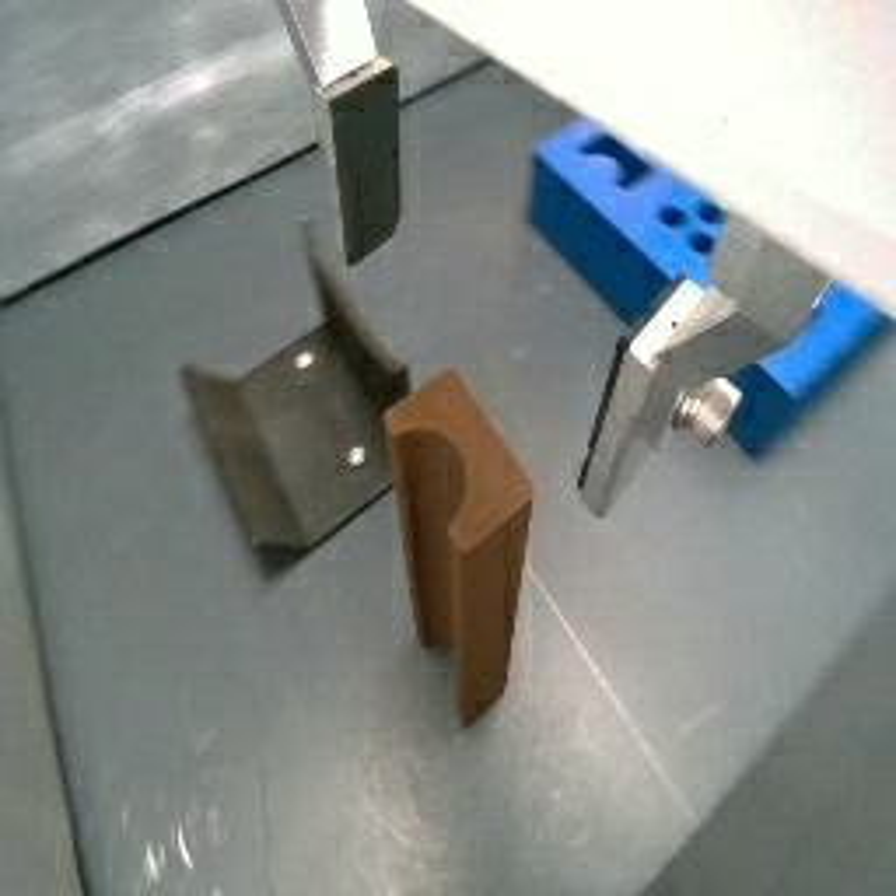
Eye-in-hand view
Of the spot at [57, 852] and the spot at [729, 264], the spot at [57, 852] is lower.
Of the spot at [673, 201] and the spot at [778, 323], the spot at [778, 323] is higher.
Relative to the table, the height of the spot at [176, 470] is 0.0 inches.
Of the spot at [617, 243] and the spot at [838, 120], the spot at [838, 120] is higher.
